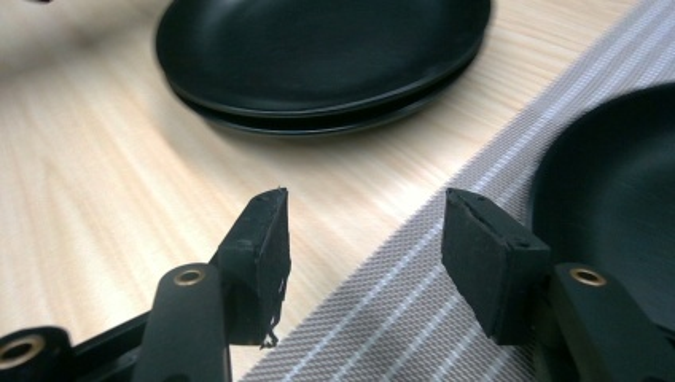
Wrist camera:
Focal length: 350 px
### Give me the range from the camera to the single plate at [613, 182]. I need it in mm. No need to be exact. Leave out the unit.
160

### Now find how far pixel [247, 335] is from the single plate at [613, 182]. I need it in mm. No need to be exact. Leave out the unit.
175

### Along the viewing direction, how far away is pixel [319, 43]? I need it in mm. No need to be exact. Leave out the unit.
231

